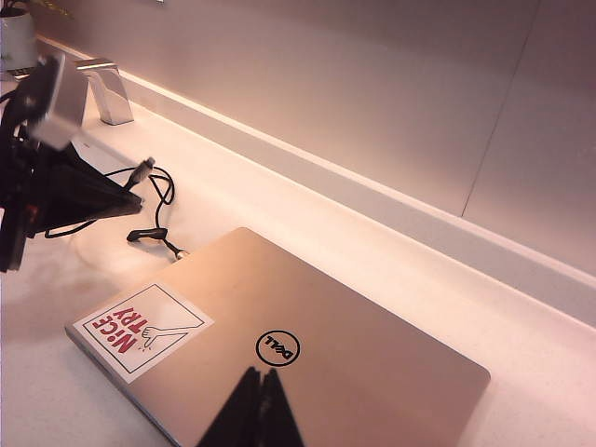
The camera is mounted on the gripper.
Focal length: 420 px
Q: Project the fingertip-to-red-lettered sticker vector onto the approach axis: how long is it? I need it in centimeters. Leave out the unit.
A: 21.2
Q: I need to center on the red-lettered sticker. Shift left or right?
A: left
